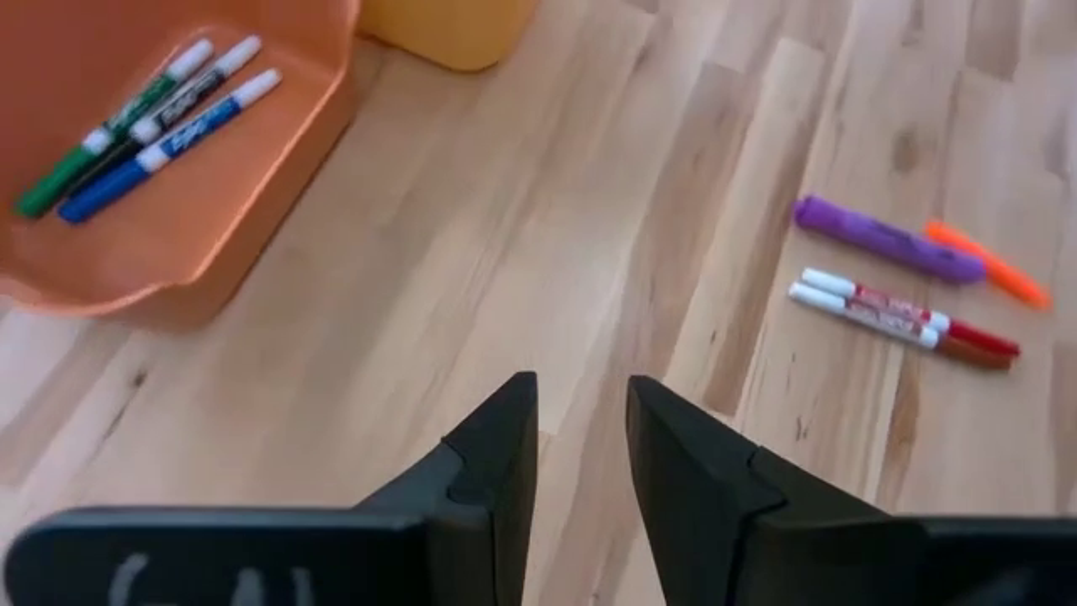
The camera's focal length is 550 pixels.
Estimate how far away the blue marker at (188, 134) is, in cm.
28.9
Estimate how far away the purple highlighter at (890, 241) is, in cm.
33.9
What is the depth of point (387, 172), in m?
0.322
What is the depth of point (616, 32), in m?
0.374
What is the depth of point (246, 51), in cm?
32.1
